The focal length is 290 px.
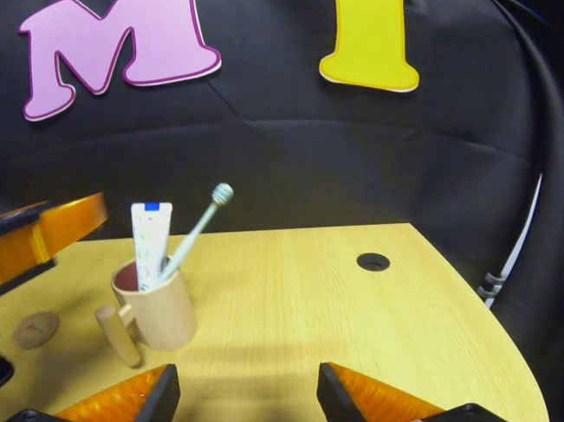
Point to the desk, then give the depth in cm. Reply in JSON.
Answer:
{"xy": [347, 316], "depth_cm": 31.4}

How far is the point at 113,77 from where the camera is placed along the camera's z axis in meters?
0.340

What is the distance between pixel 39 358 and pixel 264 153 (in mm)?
498

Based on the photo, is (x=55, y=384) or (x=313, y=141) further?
(x=313, y=141)

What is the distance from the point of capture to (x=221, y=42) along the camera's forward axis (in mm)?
345

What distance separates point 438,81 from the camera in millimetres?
384

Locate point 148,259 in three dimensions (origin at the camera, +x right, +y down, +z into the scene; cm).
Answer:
(-13.9, 5.6, 26.2)

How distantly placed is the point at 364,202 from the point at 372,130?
0.164 metres

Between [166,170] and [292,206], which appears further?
[292,206]

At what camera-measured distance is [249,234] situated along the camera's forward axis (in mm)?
548

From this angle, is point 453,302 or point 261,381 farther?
point 453,302

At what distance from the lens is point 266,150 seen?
18.07 inches

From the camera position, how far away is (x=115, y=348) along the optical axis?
212 mm

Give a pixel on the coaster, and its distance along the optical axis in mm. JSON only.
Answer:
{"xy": [36, 329], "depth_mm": 256}

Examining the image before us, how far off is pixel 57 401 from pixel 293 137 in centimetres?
53.7

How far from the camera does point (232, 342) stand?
27.6 centimetres

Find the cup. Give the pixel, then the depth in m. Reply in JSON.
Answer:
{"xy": [161, 309], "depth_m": 0.245}

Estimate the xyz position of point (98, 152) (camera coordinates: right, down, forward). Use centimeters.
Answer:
(-32.2, -13.2, 41.4)

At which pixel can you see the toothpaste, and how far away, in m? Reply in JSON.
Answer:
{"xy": [152, 231], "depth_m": 0.268}

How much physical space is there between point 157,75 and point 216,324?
1.379 ft

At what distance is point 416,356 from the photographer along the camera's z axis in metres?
0.240
